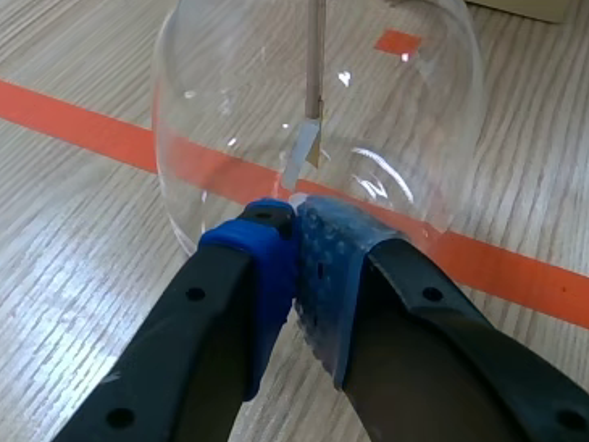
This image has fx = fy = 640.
> delta depth pixel (108,105) vs pixel (260,241)? Answer in centimetres. Number only.
13.7
> Depth to pixel (154,228), please. Answer in centimetres. Number only.
21.6
> Between pixel (100,118) and pixel (576,25), what's the distance? Answer in centimetres. Number only.
22.4
> For my depth test, please say which of pixel (16,296) and pixel (100,118) is the farther object.
pixel (100,118)
> Pixel (260,241) from pixel (137,76), distance? Answer in centimetres. Number only.
17.5
> depth from camera for pixel (576,25)
Answer in centimetres. Number only.
30.6
